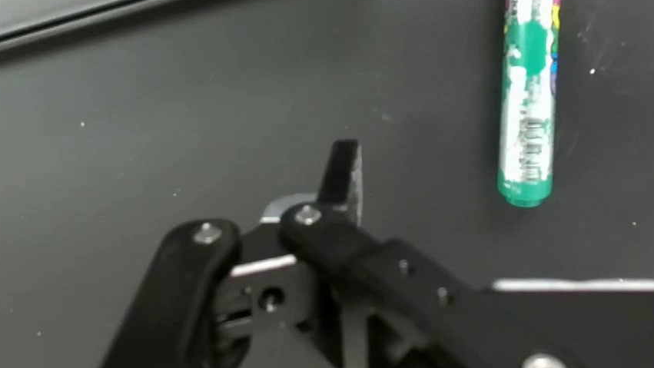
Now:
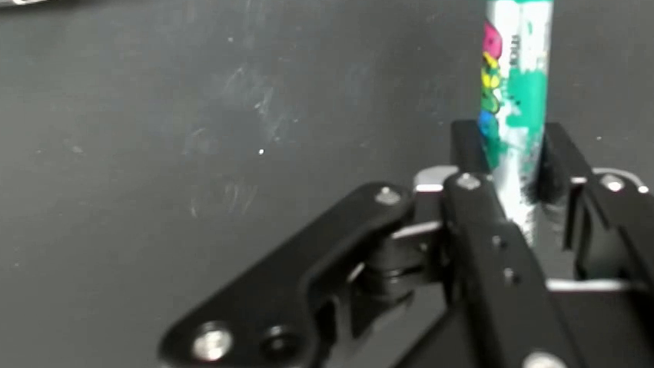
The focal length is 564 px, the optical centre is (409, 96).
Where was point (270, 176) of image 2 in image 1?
[594, 113]
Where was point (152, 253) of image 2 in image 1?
[466, 222]
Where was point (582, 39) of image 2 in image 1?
out of view
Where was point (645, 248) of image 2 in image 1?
on the gripper
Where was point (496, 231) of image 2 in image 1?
on the gripper
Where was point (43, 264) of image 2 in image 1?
hidden
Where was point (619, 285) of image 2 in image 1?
on the gripper
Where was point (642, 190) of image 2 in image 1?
on the gripper
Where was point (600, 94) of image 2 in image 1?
out of view
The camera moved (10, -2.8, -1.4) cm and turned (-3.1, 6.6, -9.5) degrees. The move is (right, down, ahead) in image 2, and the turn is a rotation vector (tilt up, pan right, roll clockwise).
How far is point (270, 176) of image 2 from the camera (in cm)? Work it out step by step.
Same point in image 1: (594, 113)
Lens distortion: small
Corrected for the turn = (594, 113) rotated by (3.1, -6.6, 9.5) degrees = (522, 107)
Parallax in x = 522 − 270 = 252 px
Pixels from centre = 522 − 409 = 113 px
Depth = (focal length × move right − pixels from centre × move ahead) / parallax = (564 × 10 − 113 × (-1.4)) / 252 = (5640 − (-158.2)) / 252 = 5798.2 / 252 = 23.0 cm
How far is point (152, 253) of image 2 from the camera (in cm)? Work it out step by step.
Same point in image 1: (466, 222)
Lens distortion: small
Corrected for the turn = (466, 222) rotated by (3.1, -6.6, 9.5) degrees = (382, 192)
Parallax in x = 382 − 152 = 230 px
Pixels from centre = 382 − 409 = -27 px
Depth = (focal length × move right − pixels from centre × move ahead) / parallax = (564 × 10 − (-27) × (-1.4)) / 230 = (5640 − 37.8) / 230 = 5602.2 / 230 = 24.4 cm
